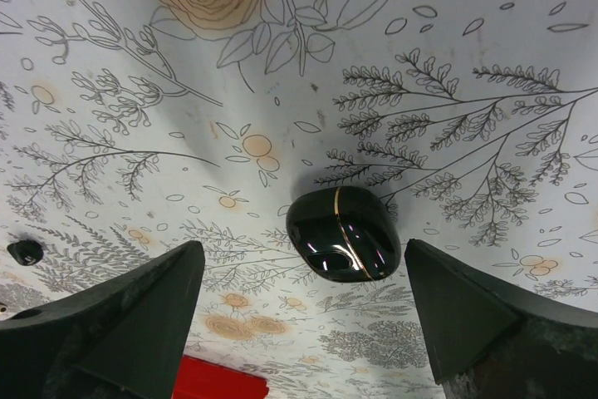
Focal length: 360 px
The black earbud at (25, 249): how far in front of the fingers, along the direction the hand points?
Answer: 0.051m.
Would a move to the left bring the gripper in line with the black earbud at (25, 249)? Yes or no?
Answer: Yes.
